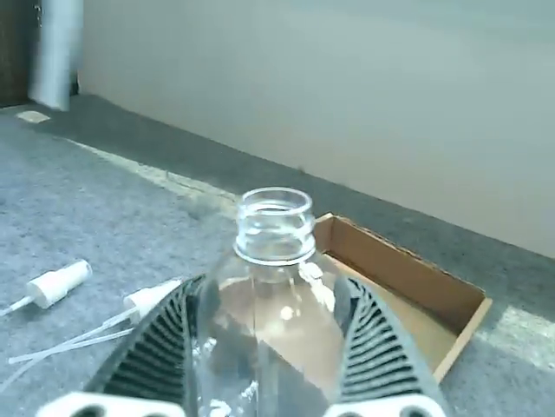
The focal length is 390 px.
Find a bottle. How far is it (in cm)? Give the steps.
Position in the image: (274, 307)
Endpoints: (199, 302), (349, 302)
Size in the image = 349 − 199 = 150 px
Real size ≈ 4.1 cm
Depth = focal length × real size / size in the image = 390 × 4.1 / 150 = 10.7 cm
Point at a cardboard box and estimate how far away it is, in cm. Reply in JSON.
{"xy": [442, 308], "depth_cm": 31.8}
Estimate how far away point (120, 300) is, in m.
0.30
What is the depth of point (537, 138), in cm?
38.6
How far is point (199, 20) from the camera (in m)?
0.53
